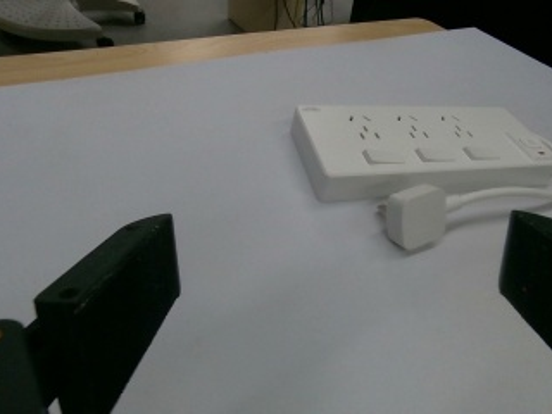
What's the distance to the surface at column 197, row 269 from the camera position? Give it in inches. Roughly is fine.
8 inches
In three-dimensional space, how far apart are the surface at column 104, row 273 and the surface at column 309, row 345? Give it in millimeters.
138 millimeters
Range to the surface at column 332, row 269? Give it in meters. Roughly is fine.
0.22 meters
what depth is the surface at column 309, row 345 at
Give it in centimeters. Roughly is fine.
19 centimeters
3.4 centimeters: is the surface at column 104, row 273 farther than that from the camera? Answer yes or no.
yes
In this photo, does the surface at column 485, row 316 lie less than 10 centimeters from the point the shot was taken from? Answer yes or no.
no
